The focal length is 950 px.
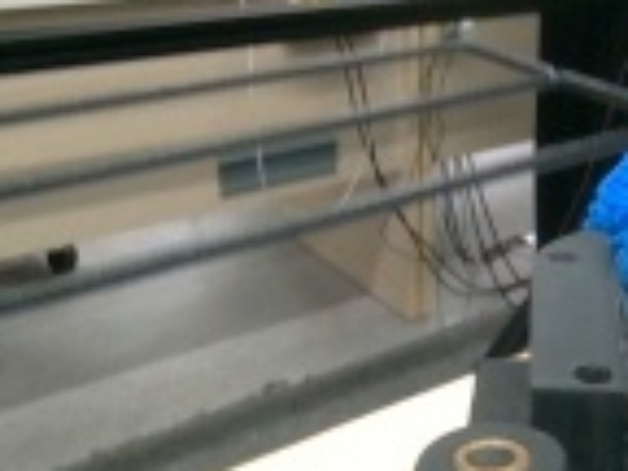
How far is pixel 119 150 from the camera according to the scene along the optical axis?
150.9 cm

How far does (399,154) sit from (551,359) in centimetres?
165.2

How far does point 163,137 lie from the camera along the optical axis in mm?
1530

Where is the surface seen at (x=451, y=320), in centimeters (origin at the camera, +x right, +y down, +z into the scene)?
(27.9, 17.1, 189.6)

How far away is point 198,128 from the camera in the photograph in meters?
1.550

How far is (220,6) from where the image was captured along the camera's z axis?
4.781 ft

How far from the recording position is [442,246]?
191.7 cm

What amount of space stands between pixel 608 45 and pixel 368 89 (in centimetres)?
42.9

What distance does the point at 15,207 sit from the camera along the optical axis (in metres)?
1.476

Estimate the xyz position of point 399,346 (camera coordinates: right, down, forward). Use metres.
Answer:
(0.167, 0.212, 1.820)

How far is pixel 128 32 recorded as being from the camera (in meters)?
1.104

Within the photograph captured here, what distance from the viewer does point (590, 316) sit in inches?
3.40

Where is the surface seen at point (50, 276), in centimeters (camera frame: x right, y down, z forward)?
(-50.8, 8.6, 209.4)

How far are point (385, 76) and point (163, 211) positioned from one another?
1.428 feet

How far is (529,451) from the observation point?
0.070 meters
